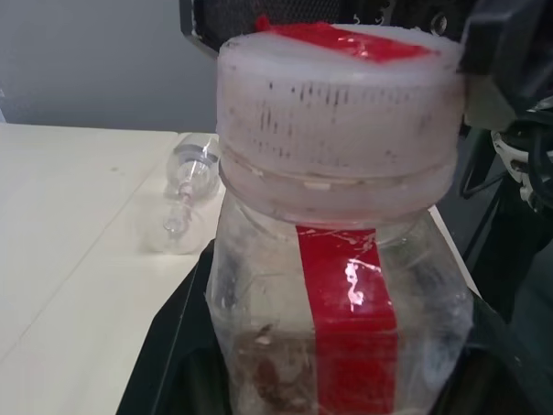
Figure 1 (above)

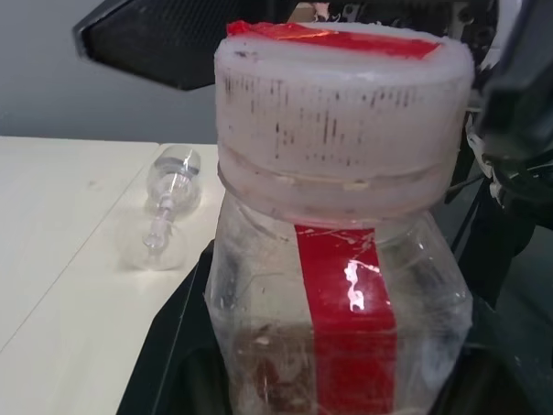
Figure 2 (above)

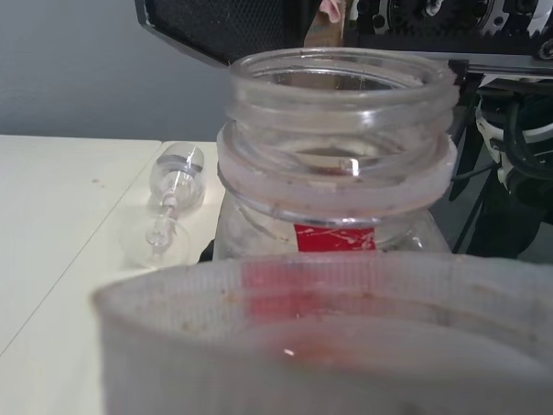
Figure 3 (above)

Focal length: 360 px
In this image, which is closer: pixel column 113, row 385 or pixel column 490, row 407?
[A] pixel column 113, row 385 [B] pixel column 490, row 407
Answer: B
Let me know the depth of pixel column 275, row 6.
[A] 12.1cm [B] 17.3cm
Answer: A
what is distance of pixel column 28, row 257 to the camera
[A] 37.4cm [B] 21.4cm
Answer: A
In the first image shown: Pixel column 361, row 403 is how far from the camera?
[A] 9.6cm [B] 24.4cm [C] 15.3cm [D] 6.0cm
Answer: D
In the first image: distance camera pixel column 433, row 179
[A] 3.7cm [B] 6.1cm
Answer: B
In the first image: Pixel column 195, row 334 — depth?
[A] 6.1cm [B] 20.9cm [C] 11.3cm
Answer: A
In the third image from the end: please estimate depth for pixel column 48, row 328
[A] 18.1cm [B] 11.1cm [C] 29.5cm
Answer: C
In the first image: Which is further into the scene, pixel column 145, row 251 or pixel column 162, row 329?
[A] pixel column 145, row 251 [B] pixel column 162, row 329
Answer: A
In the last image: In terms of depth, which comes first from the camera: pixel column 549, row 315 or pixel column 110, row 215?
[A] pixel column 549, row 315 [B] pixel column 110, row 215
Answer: A
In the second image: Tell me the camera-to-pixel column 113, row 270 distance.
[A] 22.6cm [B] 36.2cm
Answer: B
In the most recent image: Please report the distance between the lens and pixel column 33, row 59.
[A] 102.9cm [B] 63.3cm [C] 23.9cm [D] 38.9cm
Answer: B
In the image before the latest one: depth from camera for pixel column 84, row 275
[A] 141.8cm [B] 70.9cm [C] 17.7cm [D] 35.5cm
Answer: D
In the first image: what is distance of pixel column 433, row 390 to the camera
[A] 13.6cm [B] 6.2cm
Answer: B
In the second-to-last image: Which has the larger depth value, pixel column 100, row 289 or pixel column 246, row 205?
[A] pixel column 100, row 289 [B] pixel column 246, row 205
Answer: A
